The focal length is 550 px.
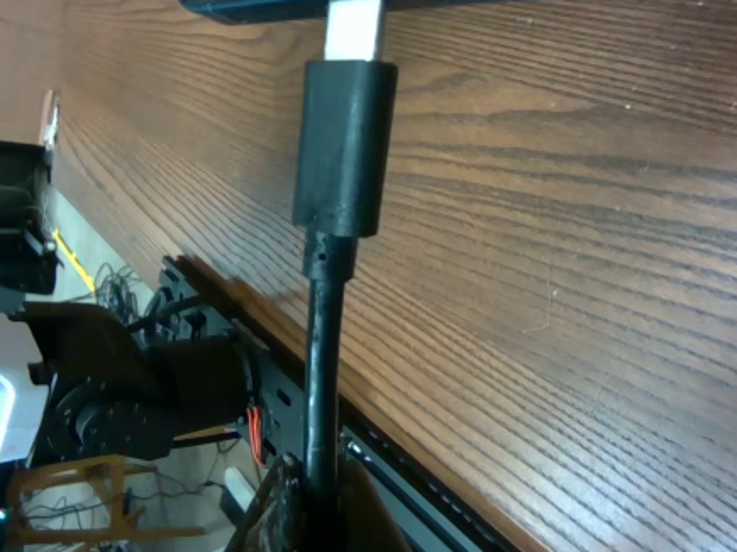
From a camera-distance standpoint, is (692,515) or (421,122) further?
(421,122)

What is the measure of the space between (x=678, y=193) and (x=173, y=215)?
1.363 feet

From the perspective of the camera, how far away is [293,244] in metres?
0.383

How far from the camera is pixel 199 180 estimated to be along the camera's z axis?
0.469m

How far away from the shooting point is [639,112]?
22.8 centimetres

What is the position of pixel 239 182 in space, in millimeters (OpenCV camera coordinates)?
(-102, -74, 427)

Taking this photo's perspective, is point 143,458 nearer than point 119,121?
Yes

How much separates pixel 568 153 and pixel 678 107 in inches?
1.74

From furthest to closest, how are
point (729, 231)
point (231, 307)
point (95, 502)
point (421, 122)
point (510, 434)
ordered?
point (95, 502), point (231, 307), point (421, 122), point (510, 434), point (729, 231)

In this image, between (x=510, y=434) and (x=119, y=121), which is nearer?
(x=510, y=434)

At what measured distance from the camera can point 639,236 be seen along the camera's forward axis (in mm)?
229

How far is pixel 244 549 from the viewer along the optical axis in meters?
0.061

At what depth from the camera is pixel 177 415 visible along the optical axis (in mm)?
321

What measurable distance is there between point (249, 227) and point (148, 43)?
0.255m

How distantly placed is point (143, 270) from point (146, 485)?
7.136 ft

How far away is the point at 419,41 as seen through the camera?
30.2cm

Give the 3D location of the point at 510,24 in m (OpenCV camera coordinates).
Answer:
(0.067, -0.119, 0.264)

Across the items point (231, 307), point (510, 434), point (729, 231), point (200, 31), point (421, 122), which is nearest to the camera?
point (729, 231)

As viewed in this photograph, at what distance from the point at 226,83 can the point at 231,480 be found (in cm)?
177.8

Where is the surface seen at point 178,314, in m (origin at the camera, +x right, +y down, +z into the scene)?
(-0.155, 0.031, 0.439)

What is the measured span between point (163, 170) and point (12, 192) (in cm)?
361.9

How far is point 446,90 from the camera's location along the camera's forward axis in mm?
290

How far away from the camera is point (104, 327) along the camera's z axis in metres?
0.310
